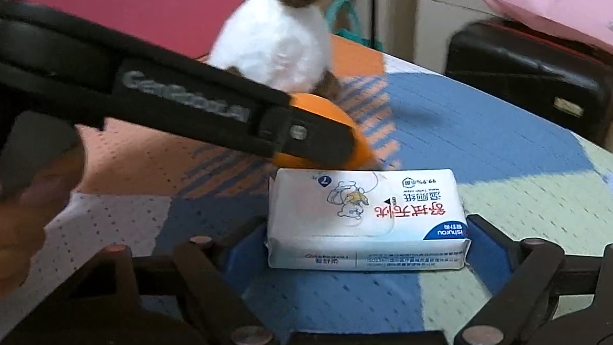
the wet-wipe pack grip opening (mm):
37
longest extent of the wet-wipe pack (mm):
70
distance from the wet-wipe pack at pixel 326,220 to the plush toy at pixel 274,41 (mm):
94
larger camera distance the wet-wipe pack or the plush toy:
plush toy
